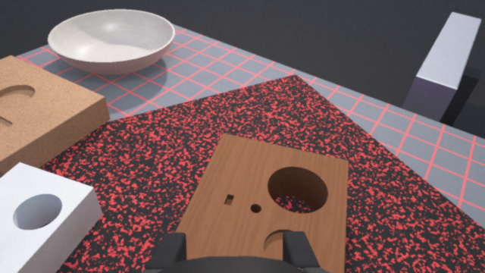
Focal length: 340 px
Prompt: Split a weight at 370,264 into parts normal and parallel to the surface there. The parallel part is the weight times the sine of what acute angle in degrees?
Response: 0 degrees

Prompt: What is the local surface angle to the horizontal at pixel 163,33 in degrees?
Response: 54 degrees

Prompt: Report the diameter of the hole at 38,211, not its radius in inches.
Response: 1.4 inches

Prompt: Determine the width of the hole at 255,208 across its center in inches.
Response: 0.4 inches

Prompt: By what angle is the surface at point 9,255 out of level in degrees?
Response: 0 degrees

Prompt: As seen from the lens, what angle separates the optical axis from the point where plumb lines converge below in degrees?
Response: 49 degrees

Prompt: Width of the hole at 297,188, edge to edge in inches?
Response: 2.1 inches

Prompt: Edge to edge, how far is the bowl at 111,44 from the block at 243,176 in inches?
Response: 7.4 inches

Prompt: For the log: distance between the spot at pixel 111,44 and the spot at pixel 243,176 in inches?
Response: 15.1 inches

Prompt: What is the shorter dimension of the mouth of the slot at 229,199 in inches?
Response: 0.2 inches

